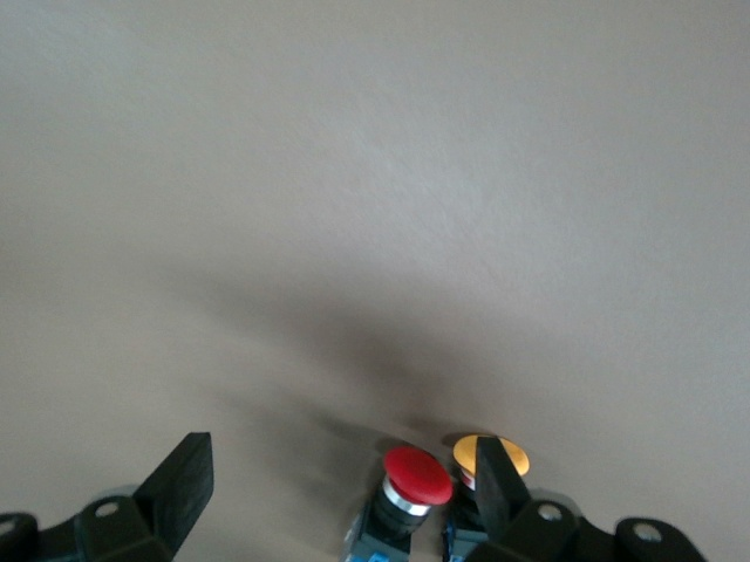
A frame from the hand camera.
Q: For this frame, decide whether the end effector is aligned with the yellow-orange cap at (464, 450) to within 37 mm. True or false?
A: false
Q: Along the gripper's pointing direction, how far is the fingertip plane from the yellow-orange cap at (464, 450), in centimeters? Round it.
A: ~7 cm
